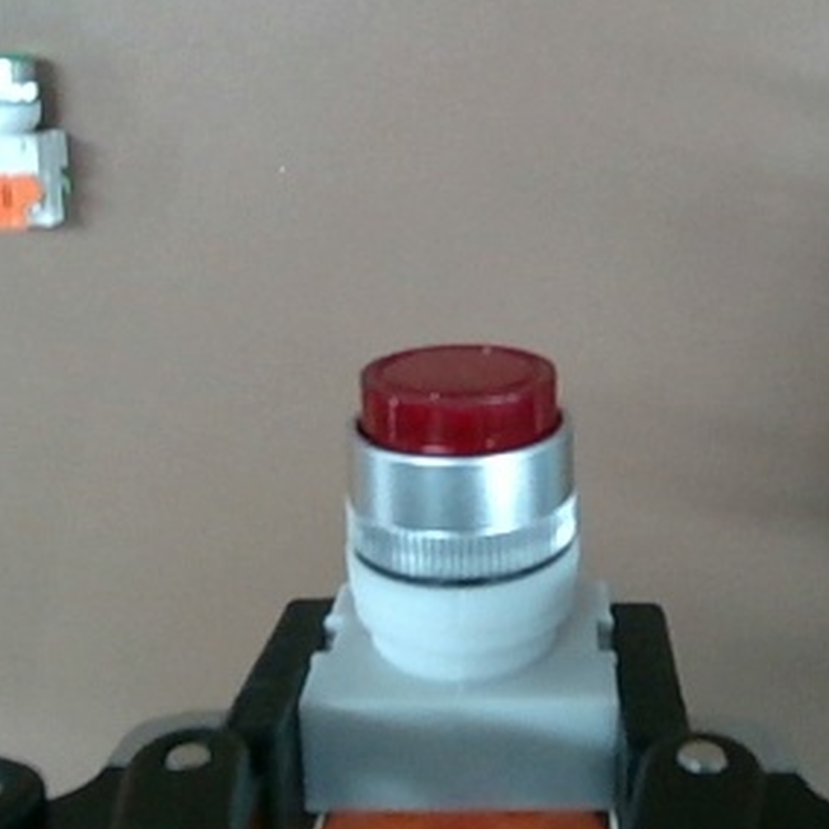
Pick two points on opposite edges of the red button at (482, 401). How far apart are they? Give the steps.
True size: about 2.2 cm
Edges: (364, 401), (555, 401)
Size in the image = 555 - 364 = 191 px
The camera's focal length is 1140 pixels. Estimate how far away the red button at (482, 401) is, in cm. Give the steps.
Distance from the camera = focal length * true size / size in the image = 1140 * 2.2 / 191 = 13.1 cm
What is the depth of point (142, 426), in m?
0.461
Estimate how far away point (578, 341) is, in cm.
45.8
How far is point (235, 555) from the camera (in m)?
0.474
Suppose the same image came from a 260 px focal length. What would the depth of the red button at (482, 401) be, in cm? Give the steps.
Distance from the camera = focal length * true size / size in the image = 260 * 2.2 / 191 = 3.0 cm
